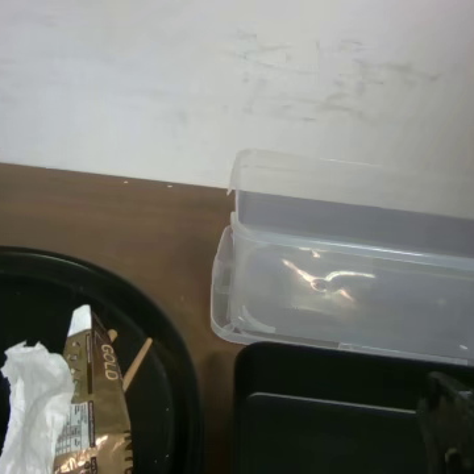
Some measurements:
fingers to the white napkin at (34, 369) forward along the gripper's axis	100 millimetres
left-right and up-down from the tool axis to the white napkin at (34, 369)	92 millimetres to the left, 84 millimetres down
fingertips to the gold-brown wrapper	61 millimetres to the left, 116 millimetres down, 83 millimetres forward
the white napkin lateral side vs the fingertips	left
